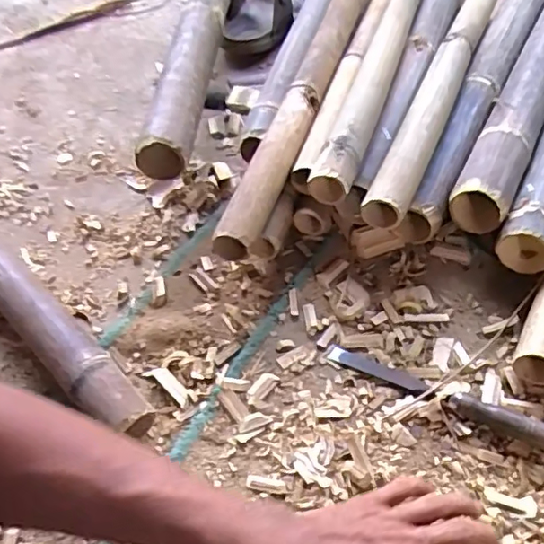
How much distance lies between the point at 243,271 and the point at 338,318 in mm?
130

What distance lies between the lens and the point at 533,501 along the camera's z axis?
52.7 cm

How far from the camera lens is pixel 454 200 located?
0.662m

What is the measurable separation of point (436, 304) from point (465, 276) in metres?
0.058

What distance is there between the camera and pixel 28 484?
343 millimetres

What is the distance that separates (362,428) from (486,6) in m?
0.722

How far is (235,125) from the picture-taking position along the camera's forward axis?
846mm

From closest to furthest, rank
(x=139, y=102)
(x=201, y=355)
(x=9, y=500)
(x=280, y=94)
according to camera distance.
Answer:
(x=9, y=500)
(x=201, y=355)
(x=280, y=94)
(x=139, y=102)

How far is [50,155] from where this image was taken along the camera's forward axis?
80.7 cm

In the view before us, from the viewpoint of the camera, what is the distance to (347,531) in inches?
15.30

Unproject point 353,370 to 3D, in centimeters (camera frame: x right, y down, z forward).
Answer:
(9.1, 10.9, 62.0)

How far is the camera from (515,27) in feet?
2.861

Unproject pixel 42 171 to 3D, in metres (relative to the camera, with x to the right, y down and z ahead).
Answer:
(-0.292, -0.127, 0.784)

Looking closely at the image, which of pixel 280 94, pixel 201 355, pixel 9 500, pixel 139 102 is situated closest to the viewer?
pixel 9 500

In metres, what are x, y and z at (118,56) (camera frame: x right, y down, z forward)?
(-0.230, -0.329, 0.934)

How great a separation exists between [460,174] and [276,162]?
21.9 centimetres

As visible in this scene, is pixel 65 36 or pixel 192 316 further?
pixel 65 36

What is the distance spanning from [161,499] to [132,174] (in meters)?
0.514

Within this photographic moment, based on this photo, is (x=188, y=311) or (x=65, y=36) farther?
(x=65, y=36)

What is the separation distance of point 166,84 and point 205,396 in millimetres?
371

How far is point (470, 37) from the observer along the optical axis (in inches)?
33.89

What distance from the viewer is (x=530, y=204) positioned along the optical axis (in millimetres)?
642

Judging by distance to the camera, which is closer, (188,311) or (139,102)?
(188,311)
